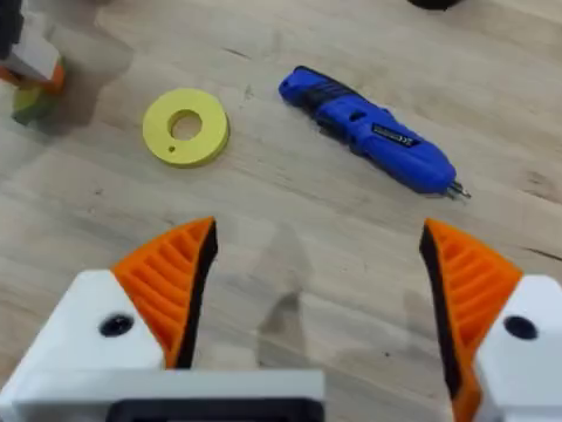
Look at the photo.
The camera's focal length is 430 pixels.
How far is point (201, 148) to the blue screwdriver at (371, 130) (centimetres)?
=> 17.5 centimeters
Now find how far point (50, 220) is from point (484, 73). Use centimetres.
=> 49.6 centimeters
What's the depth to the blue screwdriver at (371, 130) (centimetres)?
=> 41.7 centimeters
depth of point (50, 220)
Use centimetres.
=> 45.3 centimeters
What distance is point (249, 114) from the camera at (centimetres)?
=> 47.5 centimeters
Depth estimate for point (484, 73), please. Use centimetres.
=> 47.4 centimeters
